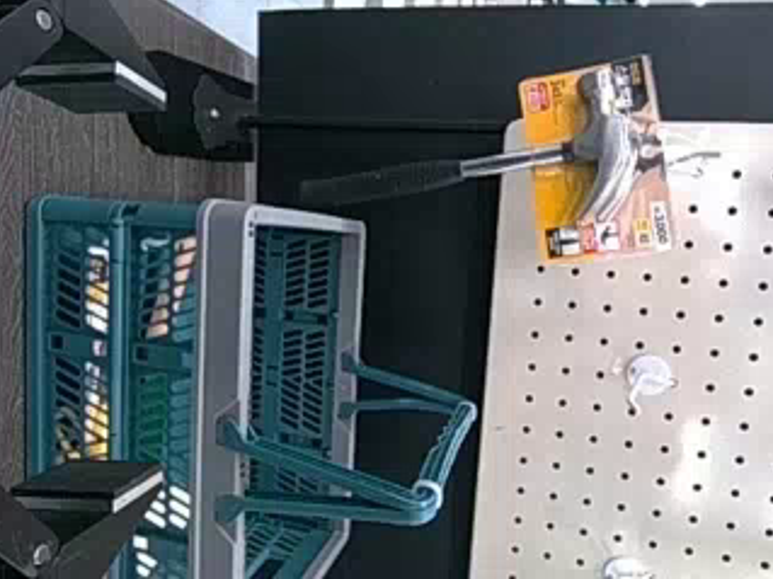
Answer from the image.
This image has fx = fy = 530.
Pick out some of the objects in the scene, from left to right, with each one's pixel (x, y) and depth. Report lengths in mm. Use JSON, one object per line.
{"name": "teal shopping basket", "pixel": [216, 342], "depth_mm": 306}
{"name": "claw hammer", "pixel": [609, 139], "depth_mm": 334}

